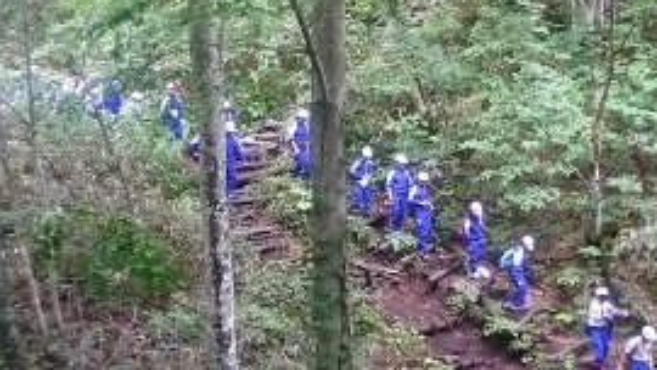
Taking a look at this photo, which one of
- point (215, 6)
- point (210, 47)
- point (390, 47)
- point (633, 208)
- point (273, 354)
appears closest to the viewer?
point (215, 6)

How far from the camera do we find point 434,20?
668 inches

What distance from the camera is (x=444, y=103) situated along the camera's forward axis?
1618 centimetres

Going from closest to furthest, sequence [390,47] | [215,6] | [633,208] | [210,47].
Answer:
[215,6]
[210,47]
[633,208]
[390,47]

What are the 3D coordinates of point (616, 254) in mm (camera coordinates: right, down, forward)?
(3997, 958, 13294)

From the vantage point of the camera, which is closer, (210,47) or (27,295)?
(210,47)

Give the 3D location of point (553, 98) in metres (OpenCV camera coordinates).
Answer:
(3.18, -1.22, 13.71)

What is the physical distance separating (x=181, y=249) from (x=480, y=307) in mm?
3954

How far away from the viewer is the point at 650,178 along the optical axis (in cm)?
1398

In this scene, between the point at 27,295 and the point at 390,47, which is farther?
the point at 390,47

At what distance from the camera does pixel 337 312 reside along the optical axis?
6464mm

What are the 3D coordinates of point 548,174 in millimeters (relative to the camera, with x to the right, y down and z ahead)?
(3132, -155, 13741)

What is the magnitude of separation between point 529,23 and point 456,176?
283 centimetres

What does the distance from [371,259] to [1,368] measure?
5616 millimetres

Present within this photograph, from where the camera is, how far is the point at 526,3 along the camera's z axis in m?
16.2

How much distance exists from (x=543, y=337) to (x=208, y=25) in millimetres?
6875

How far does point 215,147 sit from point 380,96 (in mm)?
8820

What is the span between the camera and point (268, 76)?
1728 cm

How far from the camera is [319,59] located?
6145mm

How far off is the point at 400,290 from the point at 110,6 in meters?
8.00

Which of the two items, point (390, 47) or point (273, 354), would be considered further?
point (390, 47)

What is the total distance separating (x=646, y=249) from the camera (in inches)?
517

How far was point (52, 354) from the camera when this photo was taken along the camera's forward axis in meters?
10.9
